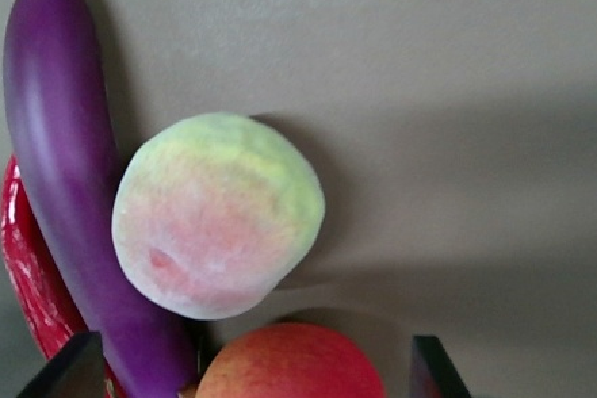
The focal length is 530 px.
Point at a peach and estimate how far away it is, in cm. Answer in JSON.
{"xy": [218, 211], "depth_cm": 16.8}
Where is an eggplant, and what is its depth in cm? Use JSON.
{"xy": [56, 103], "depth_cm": 20.0}
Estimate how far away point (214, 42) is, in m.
0.23
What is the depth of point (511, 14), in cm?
19.5
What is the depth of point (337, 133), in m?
0.22
